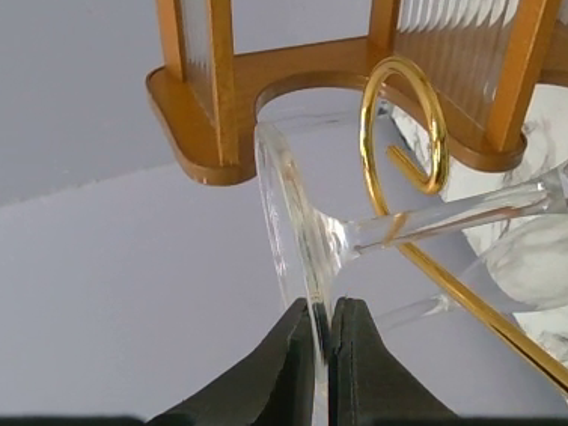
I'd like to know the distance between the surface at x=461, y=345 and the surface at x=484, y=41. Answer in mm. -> 381 mm
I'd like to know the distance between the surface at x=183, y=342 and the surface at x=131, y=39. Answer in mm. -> 281 mm
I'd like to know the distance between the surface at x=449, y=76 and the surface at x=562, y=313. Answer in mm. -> 288 mm
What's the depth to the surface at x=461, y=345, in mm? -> 595 mm
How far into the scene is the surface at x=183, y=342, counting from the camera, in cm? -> 57.5 cm
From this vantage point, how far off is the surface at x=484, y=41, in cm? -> 30.1 cm
